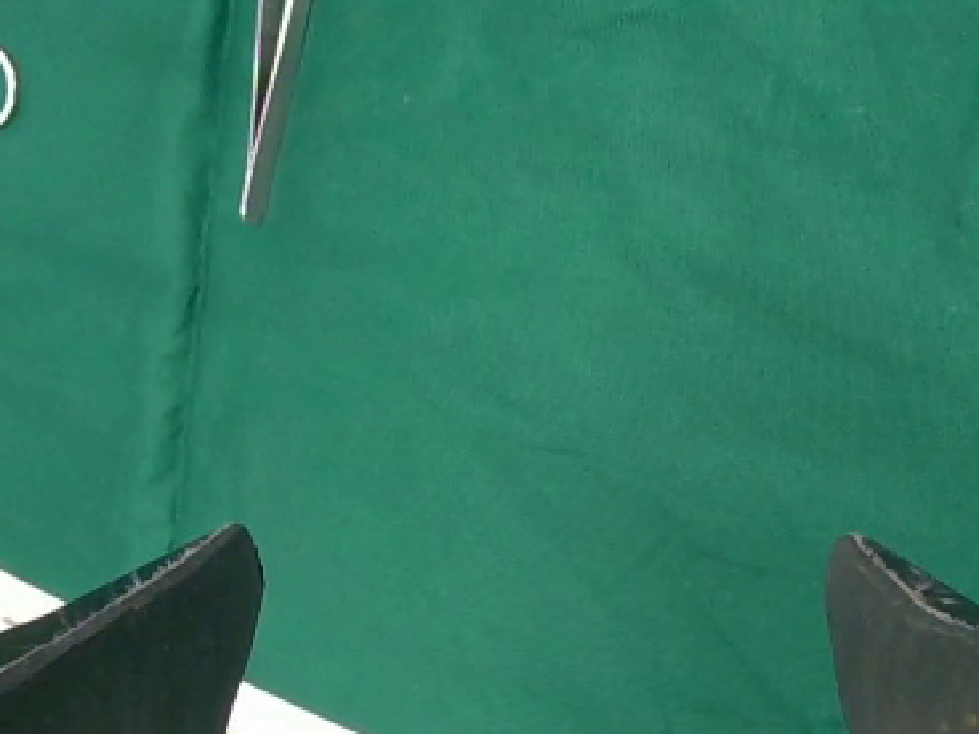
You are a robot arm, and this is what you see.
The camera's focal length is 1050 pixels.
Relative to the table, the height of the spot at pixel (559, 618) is 0.0 centimeters.
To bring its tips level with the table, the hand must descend 13.5 centimeters.
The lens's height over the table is 26.4 centimeters.
